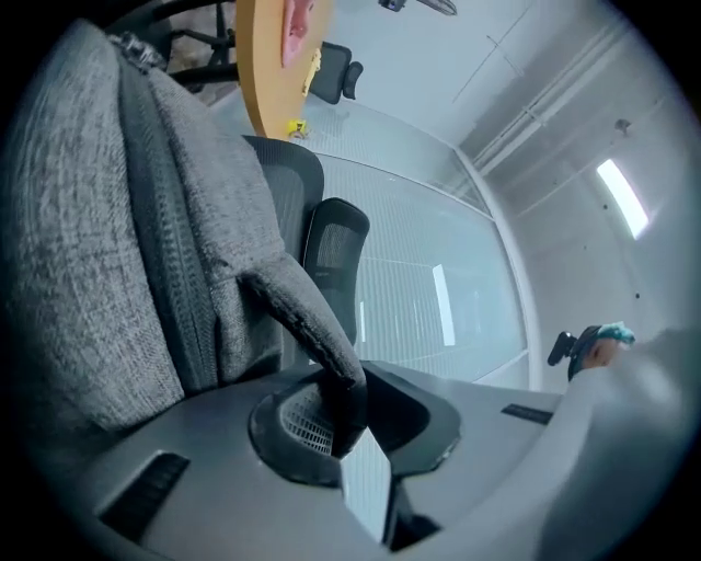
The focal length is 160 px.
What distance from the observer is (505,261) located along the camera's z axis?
41.38 inches

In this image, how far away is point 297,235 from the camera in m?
0.30

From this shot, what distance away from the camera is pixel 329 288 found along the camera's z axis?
36.6 centimetres

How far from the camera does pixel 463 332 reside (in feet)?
2.19

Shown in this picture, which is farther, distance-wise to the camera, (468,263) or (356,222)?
(468,263)

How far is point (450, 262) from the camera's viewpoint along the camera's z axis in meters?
0.77

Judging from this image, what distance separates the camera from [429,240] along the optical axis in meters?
0.77

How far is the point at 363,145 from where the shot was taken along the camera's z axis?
0.85 meters

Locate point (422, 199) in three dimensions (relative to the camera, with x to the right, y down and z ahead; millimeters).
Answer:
(406, -455, 851)

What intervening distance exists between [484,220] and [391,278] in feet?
3.81

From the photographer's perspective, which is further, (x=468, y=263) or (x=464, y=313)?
(x=468, y=263)

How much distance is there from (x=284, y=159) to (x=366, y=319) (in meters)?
0.48

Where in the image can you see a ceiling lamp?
[622, 195]

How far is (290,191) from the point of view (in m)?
0.28

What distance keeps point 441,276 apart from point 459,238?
35.5 centimetres

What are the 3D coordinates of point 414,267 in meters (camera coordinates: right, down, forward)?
(0.269, -0.048, 0.676)

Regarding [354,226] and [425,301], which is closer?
[354,226]

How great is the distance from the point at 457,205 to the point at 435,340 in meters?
0.95
